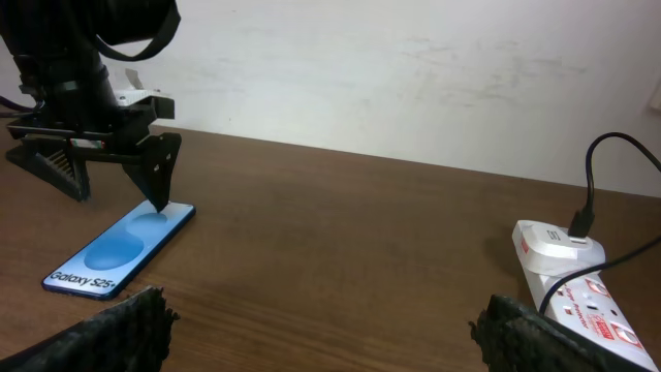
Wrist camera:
Taking 0.69 metres as the threshold, is the pale wall @ column 414, row 71 beyond it from the camera?
No
Taking 0.2 metres as the threshold, is the spot at pixel column 404, row 307 beyond it from the camera?
Yes
Taking 0.3 metres as the threshold, is the spot at pixel column 478, row 136 beyond it from the camera?
Yes
Taking 0.8 metres as the threshold, is the spot at pixel column 418, row 231 beyond it from the camera?
No
Taking 0.17 metres as the threshold, is the spot at pixel column 251, row 355 beyond it from the camera?
Yes
Taking 0.3 metres as the threshold, is the spot at pixel column 275, row 233 beyond it from the camera?
Yes
What's the distance to the spot at pixel column 520, row 158 from the camera position? No need to be exact. Reply in plain English.
The scene depth at the spot at pixel column 520, row 158 is 0.57 metres.
Give the depth of the spot at pixel column 483, row 257 relative to the camera. No need to be exact. Reply in plain English.
The spot at pixel column 483, row 257 lies at roughly 0.39 metres from the camera.
